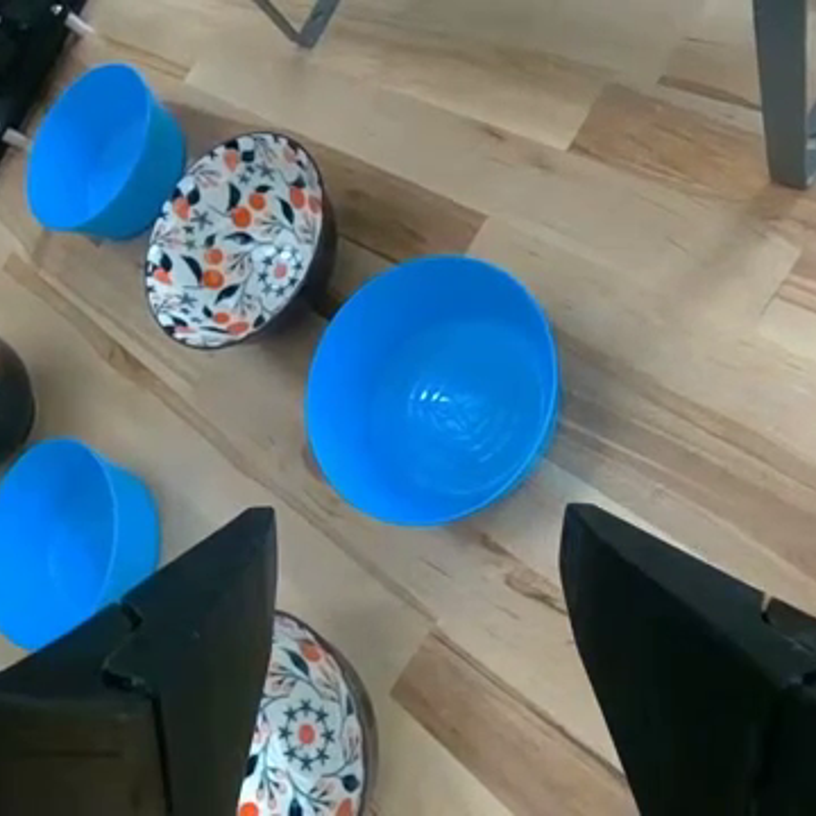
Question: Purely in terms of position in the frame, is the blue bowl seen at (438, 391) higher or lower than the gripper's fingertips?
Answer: higher

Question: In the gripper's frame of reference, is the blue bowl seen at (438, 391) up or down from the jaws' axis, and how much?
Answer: down 0.061 meters

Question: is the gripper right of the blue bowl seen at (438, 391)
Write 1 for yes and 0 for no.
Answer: 0

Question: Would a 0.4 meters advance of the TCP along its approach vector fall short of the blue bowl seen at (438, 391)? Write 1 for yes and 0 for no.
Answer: 0

